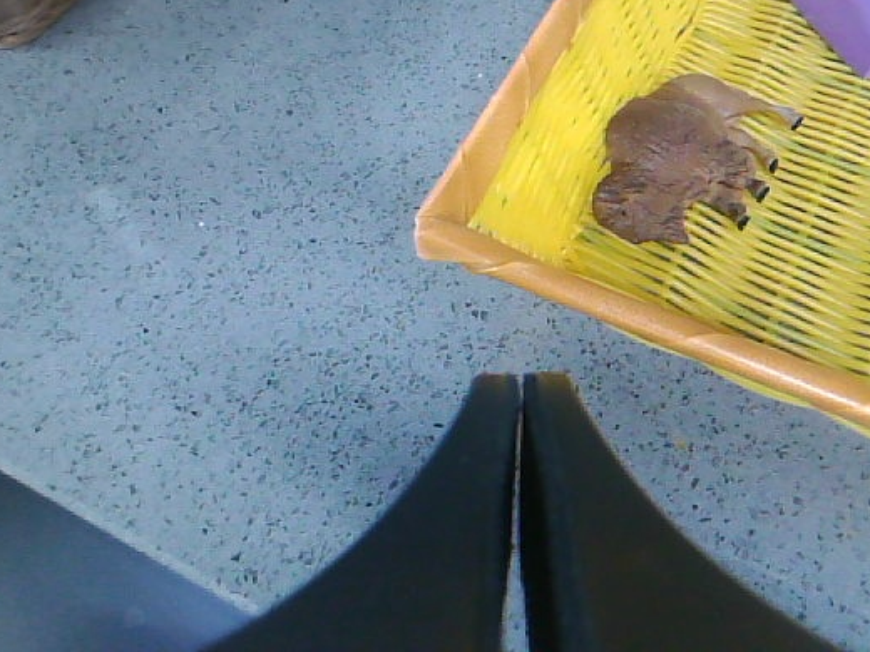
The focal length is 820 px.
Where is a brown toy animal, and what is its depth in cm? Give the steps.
Position in the image: (680, 151)
Endpoints: (607, 133), (764, 196)
Size in the image = sqrt((764 - 607)^2 + (196 - 133)^2) = 169 px
Actual size ≈ 6.0 cm
Depth = focal length * actual size / size in the image = 820 * 6.0 / 169 = 29.1 cm
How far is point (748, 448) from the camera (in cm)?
27.0
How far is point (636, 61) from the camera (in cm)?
32.2
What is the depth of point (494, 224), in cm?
25.1
